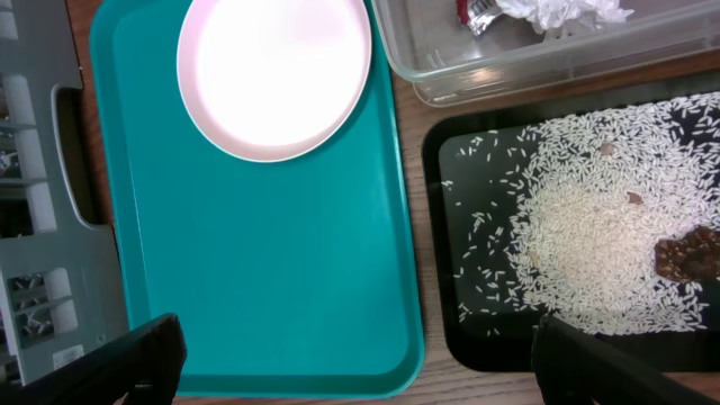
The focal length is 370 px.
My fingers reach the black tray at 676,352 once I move 231 mm right, 138 mm down and 123 mm forward.
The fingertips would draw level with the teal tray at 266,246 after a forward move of 226 mm.
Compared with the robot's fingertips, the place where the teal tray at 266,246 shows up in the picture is higher.
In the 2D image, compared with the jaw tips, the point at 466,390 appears lower.
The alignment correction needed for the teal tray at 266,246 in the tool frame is 88 mm left and 113 mm down.
